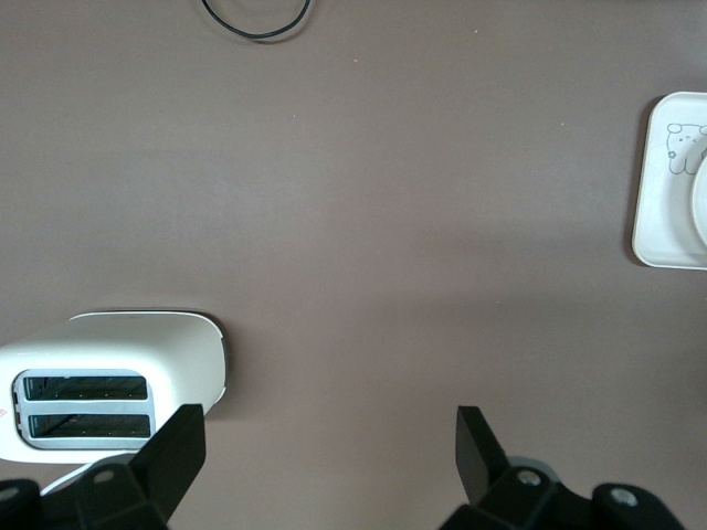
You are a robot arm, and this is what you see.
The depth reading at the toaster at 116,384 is 48.4 cm.
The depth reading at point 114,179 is 56.4 cm.
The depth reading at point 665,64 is 53.5 cm.
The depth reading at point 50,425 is 45.9 cm.
